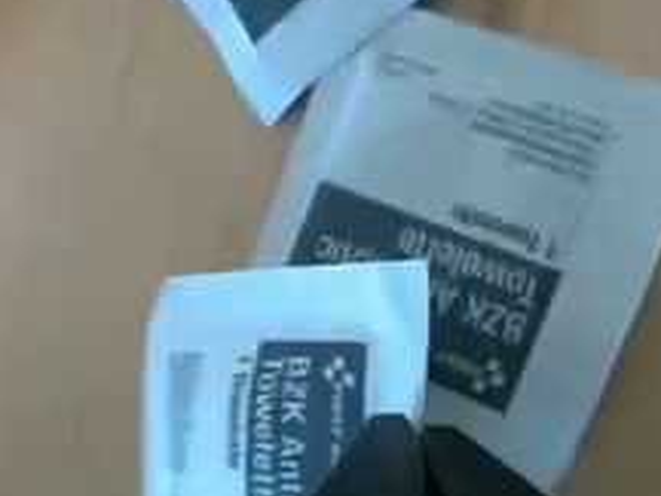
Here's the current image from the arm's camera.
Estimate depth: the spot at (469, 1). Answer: 14.0 cm
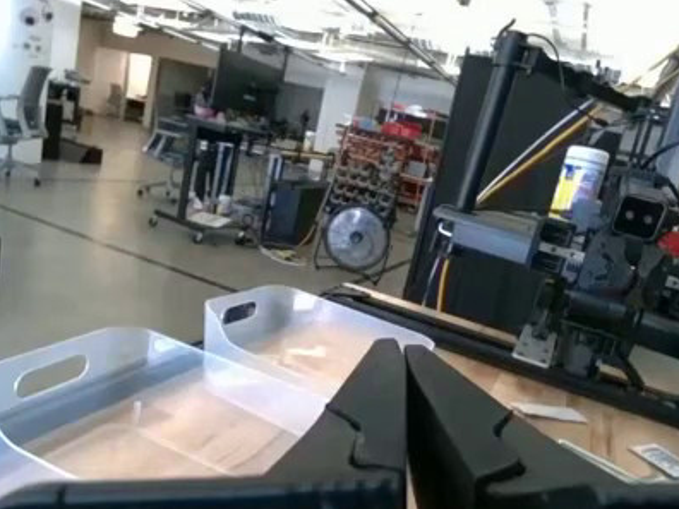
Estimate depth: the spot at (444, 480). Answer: 7.3 cm
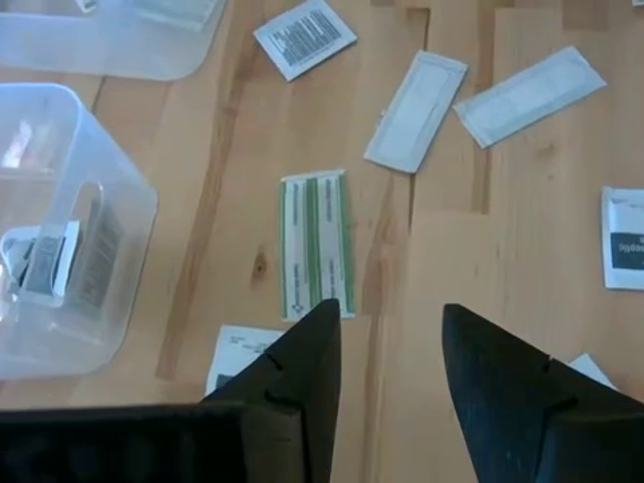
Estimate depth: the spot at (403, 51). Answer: 28.8 cm
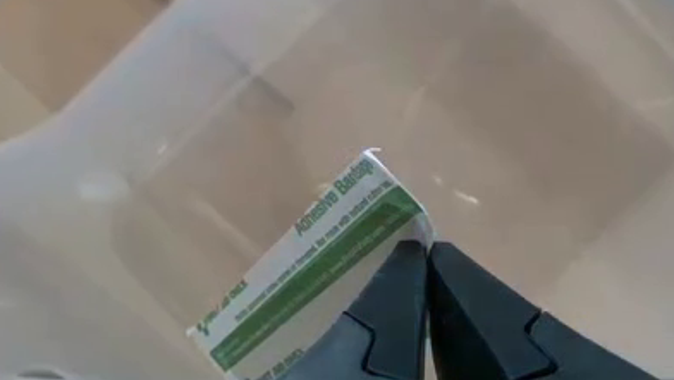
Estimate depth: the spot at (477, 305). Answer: 7.8 cm
